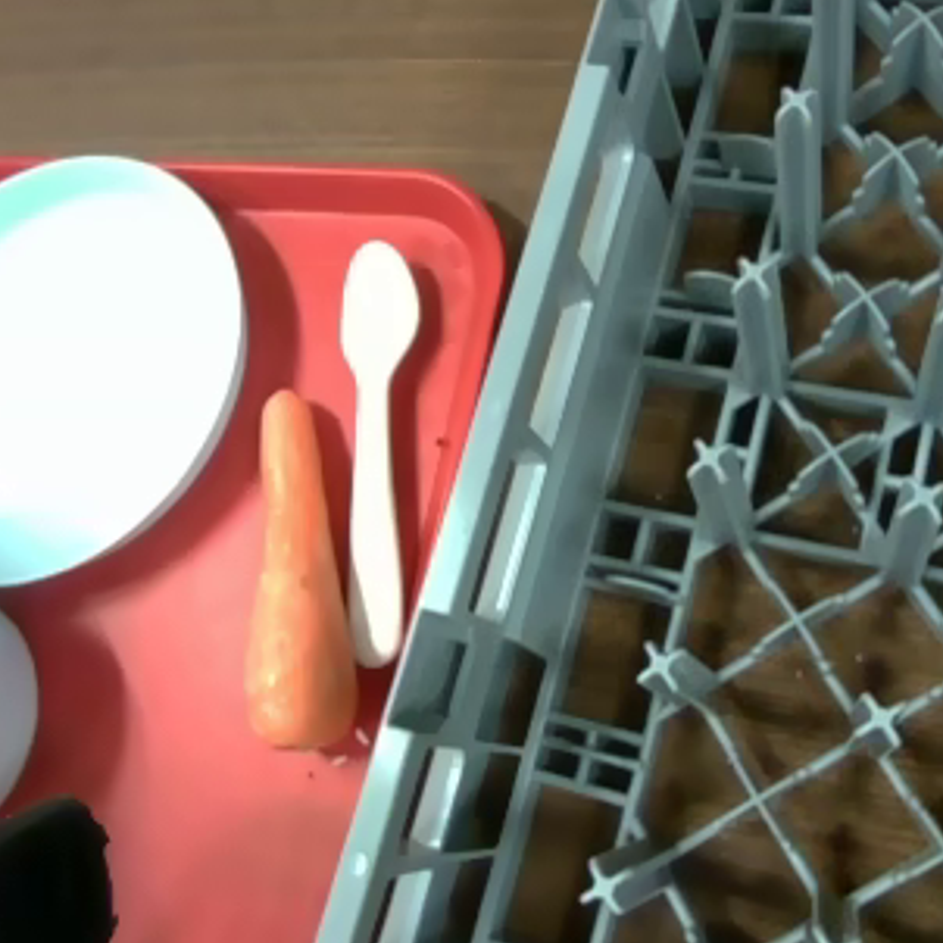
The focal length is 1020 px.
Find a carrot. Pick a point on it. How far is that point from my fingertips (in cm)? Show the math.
Where the fingertips would meet: at (581, 849), depth ≈ 9.5 cm
Carrot: at (298, 663), depth ≈ 32.4 cm
Ahead = object depth − fingertip depth = 32.4 − 9.5 = 22.9 cm
Right of the fingertips ≈ -9.1 cm
Down from the fingertips ≈ 2.5 cm
Straight-line distance = √(ahead² + right² + down²) = √(22.9² + (-9.1)² + 2.5²) = 24.8 cm
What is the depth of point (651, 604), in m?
0.331
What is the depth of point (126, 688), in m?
0.372
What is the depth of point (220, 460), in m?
0.390
